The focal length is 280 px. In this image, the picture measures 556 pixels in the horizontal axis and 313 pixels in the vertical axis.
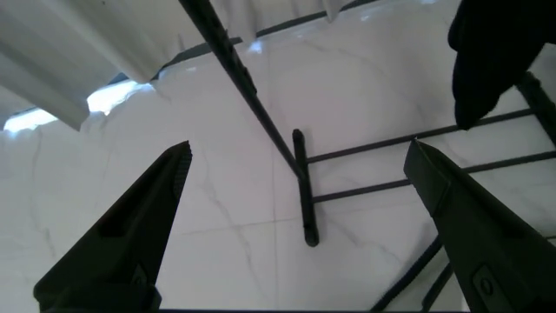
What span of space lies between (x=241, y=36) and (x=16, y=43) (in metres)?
0.993

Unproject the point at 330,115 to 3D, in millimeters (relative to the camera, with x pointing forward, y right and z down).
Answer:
(1029, 198, -153)

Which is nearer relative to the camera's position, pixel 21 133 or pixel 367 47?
pixel 367 47

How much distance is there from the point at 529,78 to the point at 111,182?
155.1 cm

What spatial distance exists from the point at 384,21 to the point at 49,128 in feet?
5.828

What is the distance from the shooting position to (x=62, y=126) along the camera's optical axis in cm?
151.1

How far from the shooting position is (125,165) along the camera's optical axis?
4.063 feet

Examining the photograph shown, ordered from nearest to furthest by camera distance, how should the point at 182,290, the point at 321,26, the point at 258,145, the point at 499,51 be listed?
the point at 499,51 < the point at 182,290 < the point at 258,145 < the point at 321,26

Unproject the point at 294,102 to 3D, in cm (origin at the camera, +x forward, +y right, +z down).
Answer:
(111.0, 7.1, -21.5)

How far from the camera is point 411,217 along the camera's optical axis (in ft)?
2.595

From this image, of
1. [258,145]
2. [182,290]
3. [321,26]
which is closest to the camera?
[182,290]

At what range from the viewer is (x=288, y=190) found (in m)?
0.945

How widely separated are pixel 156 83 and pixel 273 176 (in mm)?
873

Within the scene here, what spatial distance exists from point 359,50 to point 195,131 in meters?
0.750

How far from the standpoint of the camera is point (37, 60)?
4.345ft

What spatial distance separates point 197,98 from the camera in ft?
4.248

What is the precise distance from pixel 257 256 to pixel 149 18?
1.124 m

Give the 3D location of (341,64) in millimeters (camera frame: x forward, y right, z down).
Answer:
(1120, 261, -366)

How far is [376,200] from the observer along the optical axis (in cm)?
84.2

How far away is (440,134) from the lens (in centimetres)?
87.2

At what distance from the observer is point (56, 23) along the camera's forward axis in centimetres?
128.4

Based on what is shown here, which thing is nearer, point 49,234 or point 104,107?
point 49,234

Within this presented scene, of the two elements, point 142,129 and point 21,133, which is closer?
point 142,129
